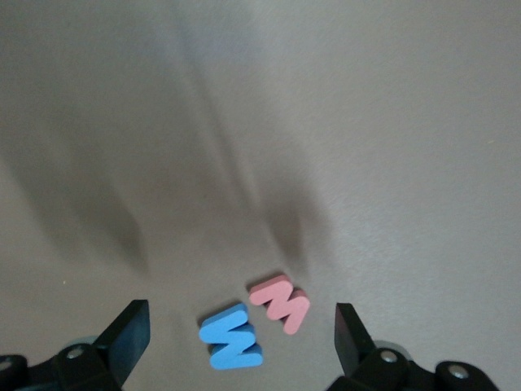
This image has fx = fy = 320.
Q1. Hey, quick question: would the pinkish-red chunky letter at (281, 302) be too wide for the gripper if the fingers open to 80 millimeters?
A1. No

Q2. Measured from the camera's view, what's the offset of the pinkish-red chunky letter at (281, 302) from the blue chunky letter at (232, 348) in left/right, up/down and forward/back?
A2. 28 millimeters right / 28 millimeters up / 4 millimeters back

